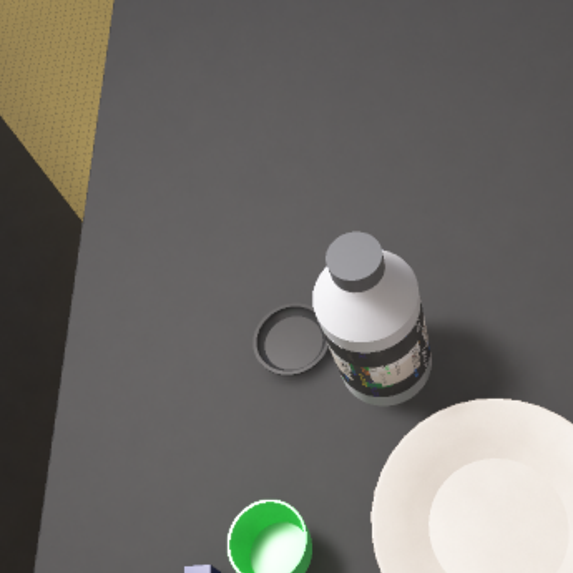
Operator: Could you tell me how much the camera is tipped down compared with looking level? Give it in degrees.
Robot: 57 deg
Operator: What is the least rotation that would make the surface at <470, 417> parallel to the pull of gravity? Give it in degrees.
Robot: 59 deg
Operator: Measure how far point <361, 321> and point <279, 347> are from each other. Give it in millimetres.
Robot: 131mm
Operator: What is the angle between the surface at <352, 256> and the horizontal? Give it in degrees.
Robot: 0 deg
